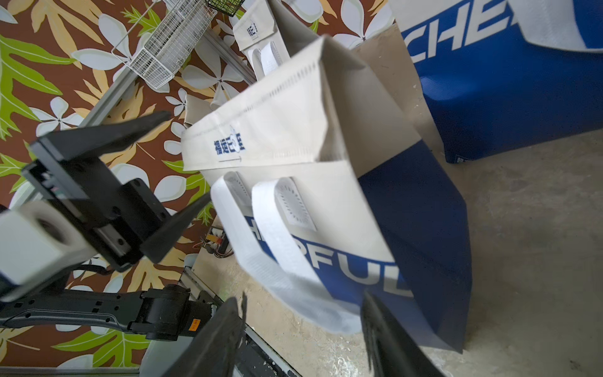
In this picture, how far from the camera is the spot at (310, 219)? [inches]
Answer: 4.3 in
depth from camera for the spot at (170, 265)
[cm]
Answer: 70.2 cm
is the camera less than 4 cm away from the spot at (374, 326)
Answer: no
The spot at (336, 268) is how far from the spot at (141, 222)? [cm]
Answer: 20.0 cm
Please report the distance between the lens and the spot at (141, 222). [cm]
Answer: 20.9 cm
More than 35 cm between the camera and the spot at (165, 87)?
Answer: yes
